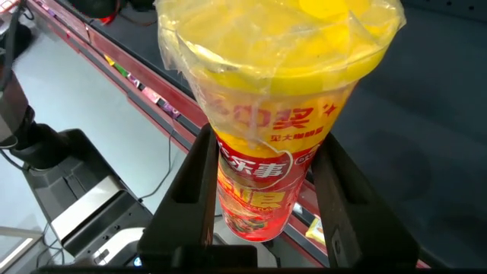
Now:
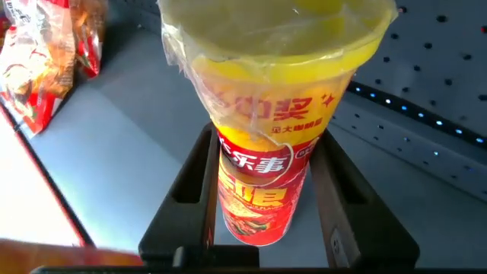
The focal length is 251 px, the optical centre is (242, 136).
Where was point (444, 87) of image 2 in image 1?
out of view
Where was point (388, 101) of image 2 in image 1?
out of view
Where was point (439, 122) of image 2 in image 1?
out of view
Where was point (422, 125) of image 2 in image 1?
out of view
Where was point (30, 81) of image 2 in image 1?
out of view
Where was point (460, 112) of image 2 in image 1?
out of view
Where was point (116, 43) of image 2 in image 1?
out of view
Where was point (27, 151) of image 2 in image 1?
[101, 35]
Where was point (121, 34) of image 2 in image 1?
out of view
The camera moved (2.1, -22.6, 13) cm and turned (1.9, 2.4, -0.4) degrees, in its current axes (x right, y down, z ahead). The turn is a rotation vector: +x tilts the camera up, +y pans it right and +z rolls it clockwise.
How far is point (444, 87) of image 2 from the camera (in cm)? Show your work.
In image 1: out of view, so can't triangulate
Depth ≈ 20.5 cm
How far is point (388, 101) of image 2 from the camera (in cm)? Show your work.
In image 1: out of view, so can't triangulate
Depth ≈ 24.9 cm
